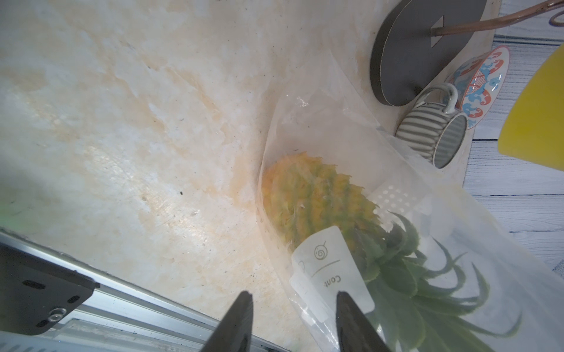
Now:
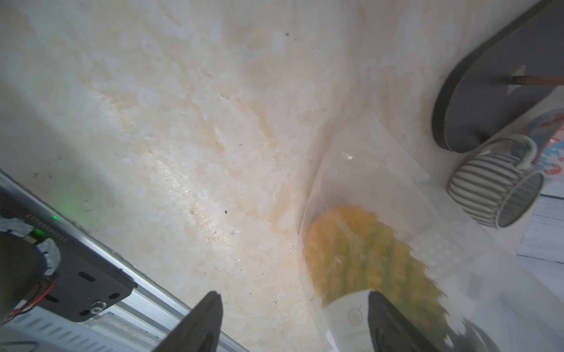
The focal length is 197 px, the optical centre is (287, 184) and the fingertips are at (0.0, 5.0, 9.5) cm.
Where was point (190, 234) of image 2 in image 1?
[147, 222]
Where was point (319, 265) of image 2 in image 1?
[283, 214]
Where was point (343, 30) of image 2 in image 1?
out of view
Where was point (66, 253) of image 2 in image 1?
[3, 263]
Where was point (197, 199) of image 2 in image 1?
[146, 184]
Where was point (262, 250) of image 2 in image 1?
[229, 227]
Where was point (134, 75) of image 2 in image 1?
[36, 50]
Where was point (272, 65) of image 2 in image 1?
[198, 30]
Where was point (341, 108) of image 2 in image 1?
[280, 72]
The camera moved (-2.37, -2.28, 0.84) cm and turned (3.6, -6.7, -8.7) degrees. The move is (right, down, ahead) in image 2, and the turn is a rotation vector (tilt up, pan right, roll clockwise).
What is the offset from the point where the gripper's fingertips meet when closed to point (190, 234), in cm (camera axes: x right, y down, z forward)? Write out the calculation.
In image 1: (147, 222)
Lens distortion: small
Without the rotation = (147, 222) rotated by (-3.6, 6.7, 8.7) degrees = (173, 213)
Parallax in y = 213 - 234 = -21 px
Pixels from centre = 213 - 184 = 29 px
Depth = (focal length * move down - pixels from centre * move ahead) / parallax = (197 * (-2.28) - 29 * 0.84) / (-21) = (-449.16 - 24.36) / (-21) = -473.52 / (-21) = 22.5 cm
Right of the camera ≈ -11.1 cm
Down from the camera ≈ 5.4 cm
Offset = (right, down, depth) - fingertips = (-11.1, 5.4, 22.5) - (0.0, 5.0, 9.5) = (-11.1, 0.4, 13.0) cm
Would the fingertips close on that exact spot? no
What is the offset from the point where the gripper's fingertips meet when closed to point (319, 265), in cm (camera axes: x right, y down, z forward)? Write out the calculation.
In image 1: (283, 214)
Lens distortion: small, but non-square pixels can throw off triangulation
Depth ≈ 19.3 cm
Right of the camera ≈ 3.1 cm
Down from the camera ≈ 7.4 cm
Offset = (right, down, depth) - fingertips = (3.1, 7.4, 19.3) - (0.0, 5.0, 9.5) = (3.1, 2.4, 9.8) cm
Would the fingertips close on that exact spot? no
